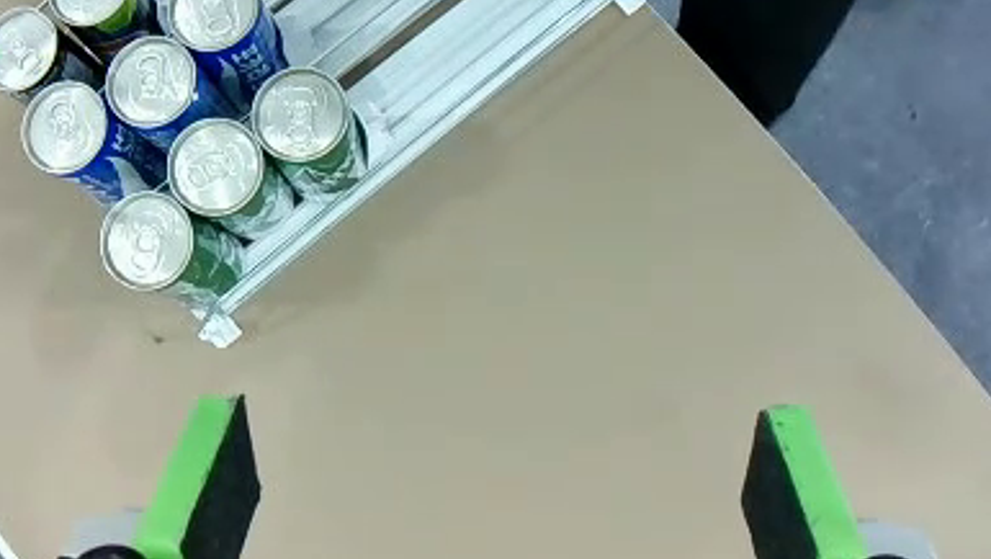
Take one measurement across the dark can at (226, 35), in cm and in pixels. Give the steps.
True size ~ 4.6 cm
Edges: (197, 59), (264, 6)
Size in pixels = sqrt((264 - 197)**2 + (59 - 6)**2) = 85 px
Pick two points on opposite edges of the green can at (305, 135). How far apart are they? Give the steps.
True size ~ 4.9 cm
Edges: (270, 154), (352, 110)
Size in pixels = sqrt((352 - 270)**2 + (154 - 110)**2) = 93 px
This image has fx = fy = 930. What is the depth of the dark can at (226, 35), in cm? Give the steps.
Depth = focal length * true size / size in pixels = 930 * 4.6 / 85 = 50.3 cm
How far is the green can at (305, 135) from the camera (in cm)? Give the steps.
Depth = focal length * true size / size in pixels = 930 * 4.9 / 93 = 49.0 cm
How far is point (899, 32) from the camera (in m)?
1.626
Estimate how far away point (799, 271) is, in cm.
61.8
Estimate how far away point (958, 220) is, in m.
1.564
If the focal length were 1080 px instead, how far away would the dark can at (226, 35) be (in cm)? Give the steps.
Depth = focal length * true size / size in pixels = 1080 * 4.6 / 85 = 58.4 cm
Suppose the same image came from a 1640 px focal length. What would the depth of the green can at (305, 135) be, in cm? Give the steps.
Depth = focal length * true size / size in pixels = 1640 * 4.9 / 93 = 86.4 cm
